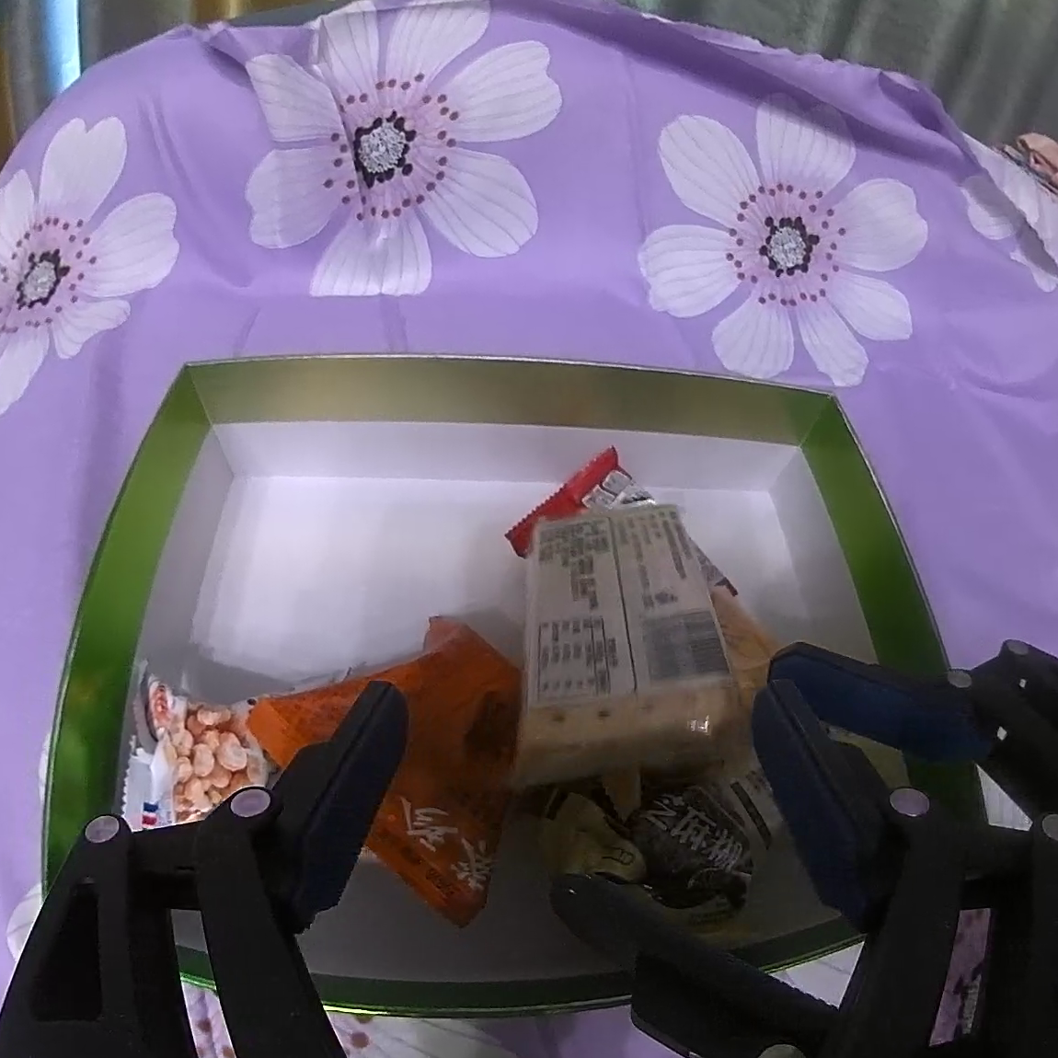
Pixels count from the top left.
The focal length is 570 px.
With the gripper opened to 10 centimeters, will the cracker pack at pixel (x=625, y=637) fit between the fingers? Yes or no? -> yes
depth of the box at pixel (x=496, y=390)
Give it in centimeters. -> The camera is 20.7 centimeters from the box at pixel (x=496, y=390).
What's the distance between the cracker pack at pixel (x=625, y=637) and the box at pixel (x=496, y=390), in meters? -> Around 0.109 meters, point to point.
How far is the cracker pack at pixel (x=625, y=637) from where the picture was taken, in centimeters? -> The cracker pack at pixel (x=625, y=637) sits about 15.1 centimeters away.
